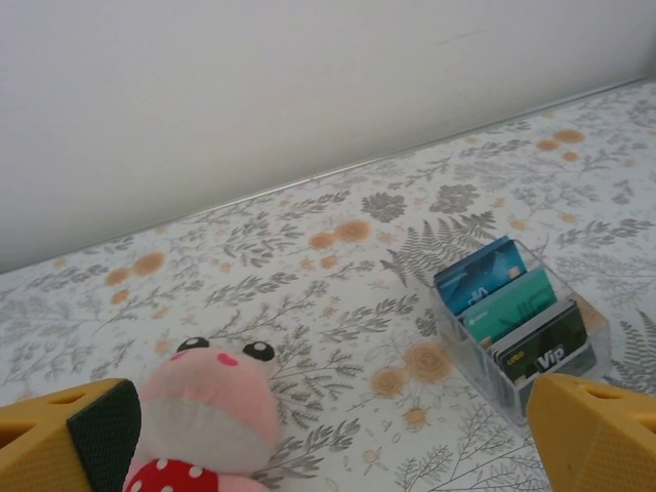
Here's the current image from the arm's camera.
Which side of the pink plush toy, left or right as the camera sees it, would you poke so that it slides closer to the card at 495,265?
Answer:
left
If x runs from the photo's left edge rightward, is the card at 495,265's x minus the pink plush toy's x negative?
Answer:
no
